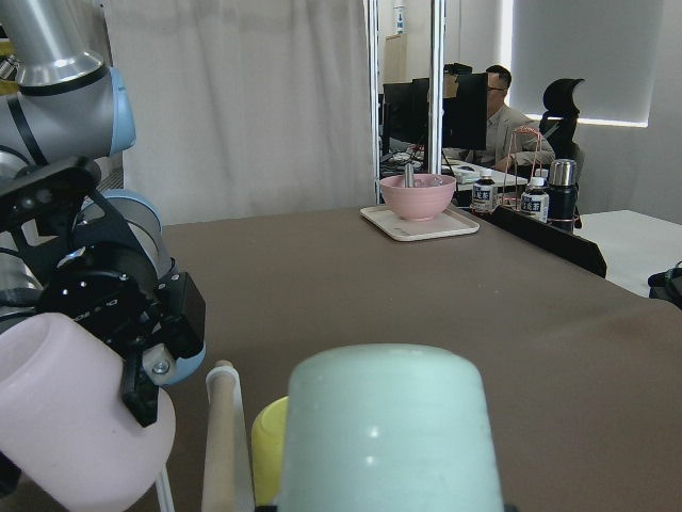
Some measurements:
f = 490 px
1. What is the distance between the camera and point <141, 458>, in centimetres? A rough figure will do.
25 centimetres
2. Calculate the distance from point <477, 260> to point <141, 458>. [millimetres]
820 millimetres
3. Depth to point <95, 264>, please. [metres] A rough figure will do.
0.32 metres
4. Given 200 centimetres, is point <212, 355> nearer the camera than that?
yes
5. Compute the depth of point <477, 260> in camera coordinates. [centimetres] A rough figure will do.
98 centimetres
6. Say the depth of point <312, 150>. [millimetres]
1978 millimetres
